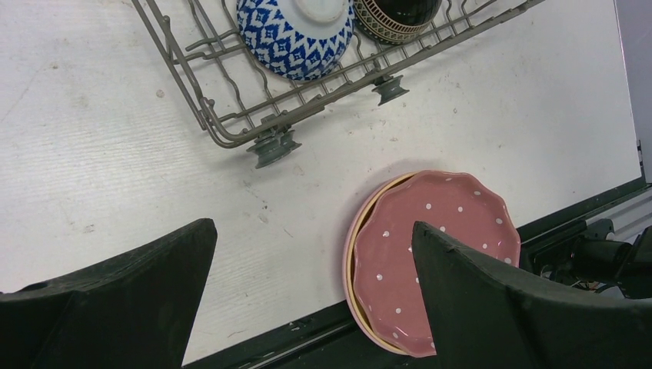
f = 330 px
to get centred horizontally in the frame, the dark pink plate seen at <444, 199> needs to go left.
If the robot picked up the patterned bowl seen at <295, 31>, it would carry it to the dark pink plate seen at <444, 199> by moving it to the right in the frame.
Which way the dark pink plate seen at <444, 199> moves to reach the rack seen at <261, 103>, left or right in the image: left.
